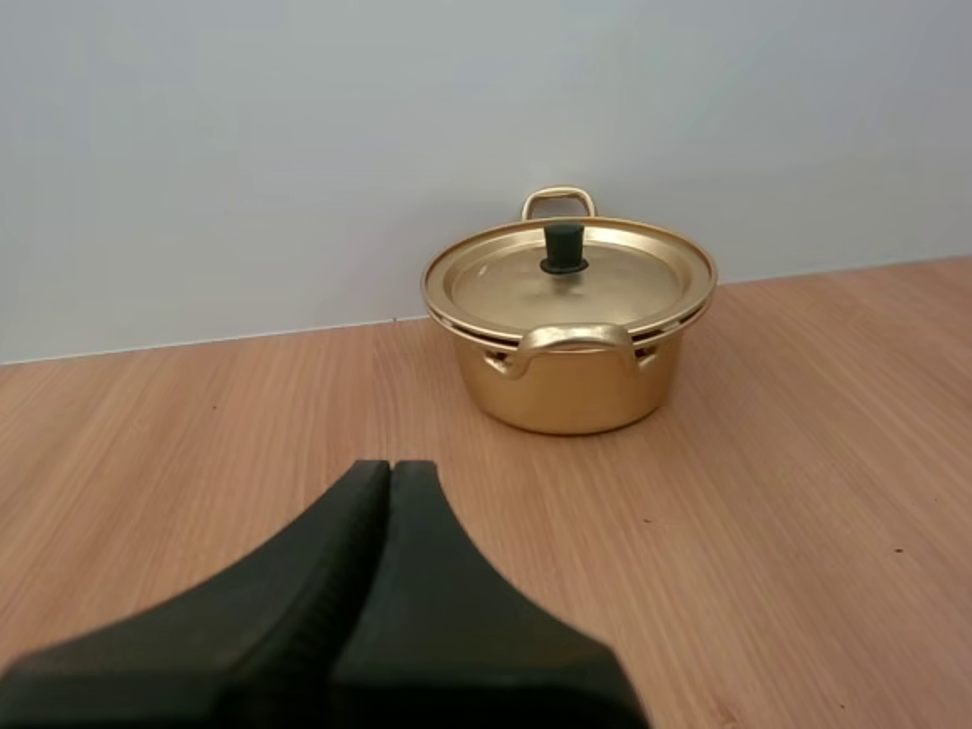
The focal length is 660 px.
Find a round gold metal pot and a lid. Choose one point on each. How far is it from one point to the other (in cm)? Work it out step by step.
Round gold metal pot: at (566, 350), depth ≈ 31.2 cm
Lid: at (529, 274), depth ≈ 38.3 cm
Difference across the image ≈ 4.3 cm
Depth difference = 38.3 - 31.2 = 7.1 cm
Total distance = sqrt(difference across the image^2 + depth difference^2) = sqrt(4.3^2 + 7.1^2) = 8.3 cm
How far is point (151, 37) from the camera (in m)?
0.40
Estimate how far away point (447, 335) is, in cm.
48.4
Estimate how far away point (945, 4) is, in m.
0.43
